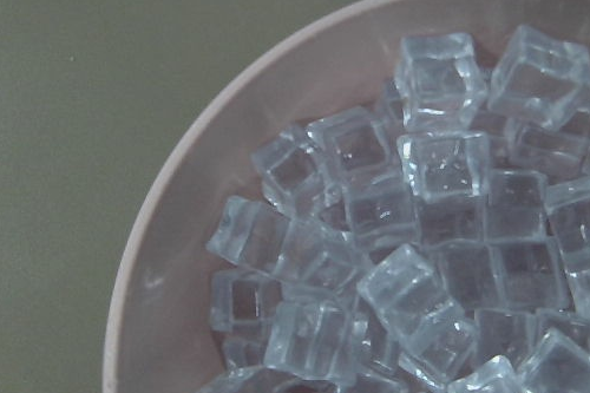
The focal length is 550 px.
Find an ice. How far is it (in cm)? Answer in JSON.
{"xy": [542, 80], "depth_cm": 16.4}
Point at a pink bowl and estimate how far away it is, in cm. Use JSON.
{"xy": [329, 66], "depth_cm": 16.3}
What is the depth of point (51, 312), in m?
0.237
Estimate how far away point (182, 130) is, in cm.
25.0
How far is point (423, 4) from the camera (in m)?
0.153
